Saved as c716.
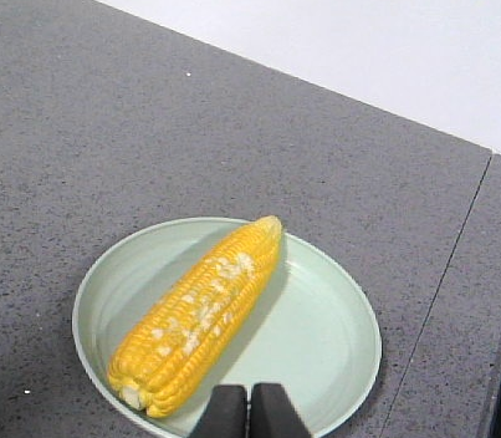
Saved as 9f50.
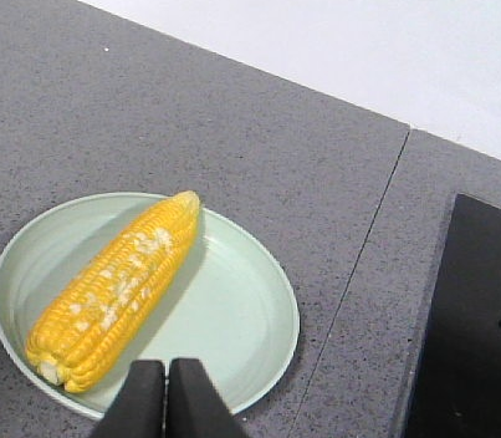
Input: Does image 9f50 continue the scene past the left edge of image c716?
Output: no
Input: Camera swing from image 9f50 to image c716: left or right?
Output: left
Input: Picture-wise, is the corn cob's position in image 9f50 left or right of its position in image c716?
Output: left
